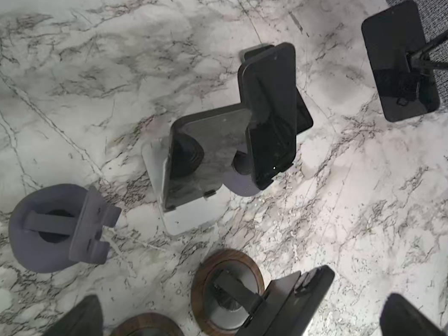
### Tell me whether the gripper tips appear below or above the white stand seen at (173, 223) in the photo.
Below.

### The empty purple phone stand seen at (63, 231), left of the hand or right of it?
left

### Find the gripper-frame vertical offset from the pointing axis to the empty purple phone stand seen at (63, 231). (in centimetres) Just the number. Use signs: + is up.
-10.7

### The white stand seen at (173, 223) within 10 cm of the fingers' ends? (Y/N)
N.

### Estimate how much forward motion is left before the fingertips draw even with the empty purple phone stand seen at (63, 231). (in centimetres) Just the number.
15.7

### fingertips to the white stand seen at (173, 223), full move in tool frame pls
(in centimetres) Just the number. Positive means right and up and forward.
(-7.6, -14.1, 20.9)

